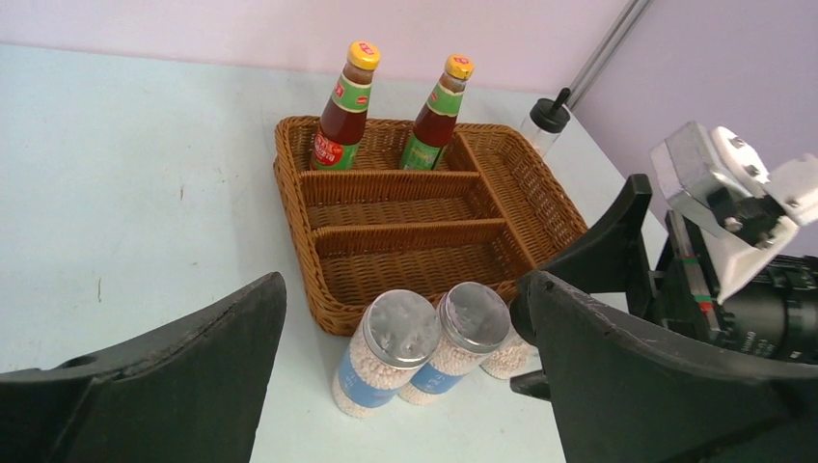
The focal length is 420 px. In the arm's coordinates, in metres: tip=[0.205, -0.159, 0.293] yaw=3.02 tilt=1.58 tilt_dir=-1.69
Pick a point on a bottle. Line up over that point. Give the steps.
Bottle: at (339, 135)
Going straight down, the gripper lands at: (306, 456)
Error right in the picture ≈ -0.024 m, ignoring height (the point only appears right of the landing spot because of the viewpoint)
Error up in the picture ≈ 0.311 m
Picture right, in the arm's axes = (cos(yaw), sin(yaw)) = (cos(3.02), sin(3.02)) = (-0.993, 0.121)
Picture up, in the arm's axes = (-sin(yaw), cos(yaw)) = (-0.121, -0.993)
Move = error right × picture right + error up × picture up = -0.024 × (-0.993, 0.121) + 0.311 × (-0.121, -0.993) = (-0.014, -0.312) m
New position = tip + move = (0.205, -0.159) + (-0.014, -0.312) = (0.191, -0.471) m
Distance to move = √((-0.014)² + (-0.312)²) = 0.312 m
Lined up to begin with (within 0.02 m)? 0.312 ≥ 0.02, so no
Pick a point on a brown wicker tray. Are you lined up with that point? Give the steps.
Brown wicker tray: at (419, 231)
Going straight down, the gripper lands at: (306, 456)
Error right in the picture ≈ 0.088 m
Error up in the picture ≈ 0.235 m
Picture right, in the arm's axes = (cos(yaw), sin(yaw)) = (cos(3.02), sin(3.02)) = (-0.993, 0.121)
Picture up, in the arm's axes = (-sin(yaw), cos(yaw)) = (-0.121, -0.993)
Move = error right × picture right + error up × picture up = 0.088 × (-0.993, 0.121) + 0.235 × (-0.121, -0.993) = (-0.116, -0.223) m
New position = tip + move = (0.205, -0.159) + (-0.116, -0.223) = (0.089, -0.382) m
Distance to move = √((-0.116)² + (-0.223)²) = 0.251 m
Lined up (within 0.02 m)? 0.251 ≥ 0.02, so no
